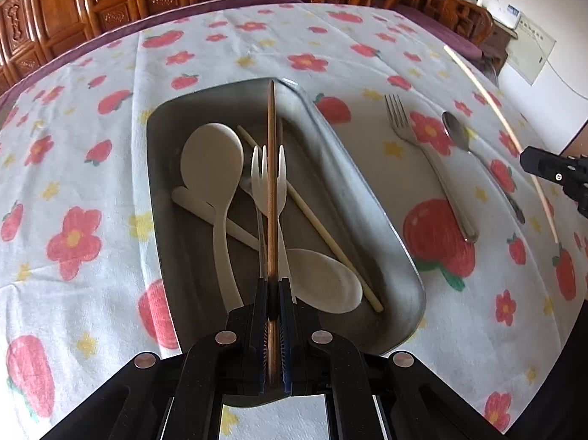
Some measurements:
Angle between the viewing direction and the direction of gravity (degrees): 28°
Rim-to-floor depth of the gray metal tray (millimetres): 51 millimetres
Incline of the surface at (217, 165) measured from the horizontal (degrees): 29°
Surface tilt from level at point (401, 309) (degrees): 90°
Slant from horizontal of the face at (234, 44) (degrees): 0°
